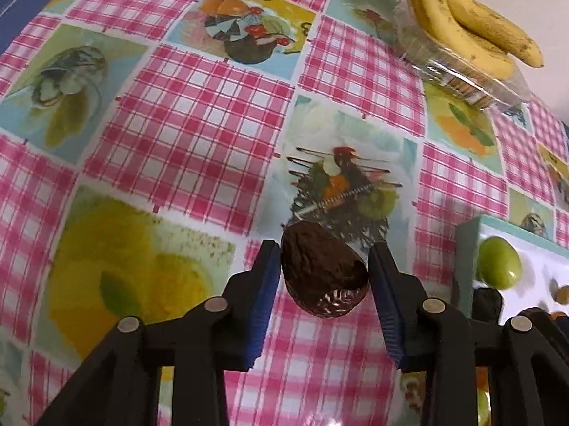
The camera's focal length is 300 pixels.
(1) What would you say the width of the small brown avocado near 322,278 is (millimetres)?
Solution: approx. 42 millimetres
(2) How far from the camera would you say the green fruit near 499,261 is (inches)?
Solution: approx. 8.0 inches
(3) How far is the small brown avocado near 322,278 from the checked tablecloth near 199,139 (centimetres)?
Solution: approx. 13.2 centimetres
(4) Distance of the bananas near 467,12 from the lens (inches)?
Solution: approx. 10.6 inches
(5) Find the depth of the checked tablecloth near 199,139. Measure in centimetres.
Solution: approx. 19.2 centimetres
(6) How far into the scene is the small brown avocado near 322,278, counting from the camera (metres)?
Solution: approx. 0.110 metres
